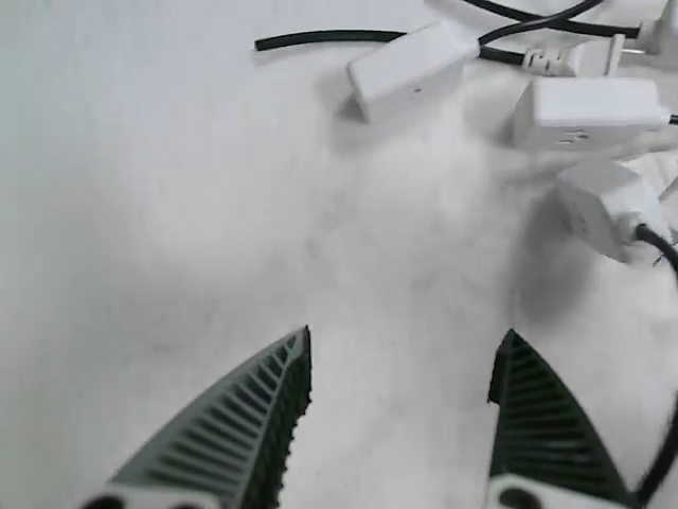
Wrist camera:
How much extra depth does the point at (482, 443) have over the white block at (608, 202)? A rough figure will do. Reply in plain English.

The depth offset of the point at (482, 443) relative to the white block at (608, 202) is 45 mm.

Is the point at (548, 249) at less than 320 mm from the camera? (Y/N)

Y

How much distance separates the camera from the point at (332, 381)? A rough figure will do. Reply in plain English.

Relative to the camera, the point at (332, 381) sits at a depth of 204 mm.

Find the distance between the point at (73, 369) and the camera. A rough figure will do. Reply in plain English.

Relative to the camera, the point at (73, 369) sits at a depth of 221 mm.

how far is it the point at (332, 381) to the white block at (608, 202)
A rough figure will do. Reply in plain English.

Measured point to point, the point at (332, 381) and the white block at (608, 202) are 123 mm apart.

Checking: how far is the point at (530, 56) from my camera right now? A rough figure will do. Reply in plain English.

The z-distance from the camera to the point at (530, 56) is 192 mm.

What distance separates the point at (298, 234) from the camera? A rough figure will do. Reply in plain English.

From the viewpoint of this photo, the point at (298, 234) is 207 mm away.

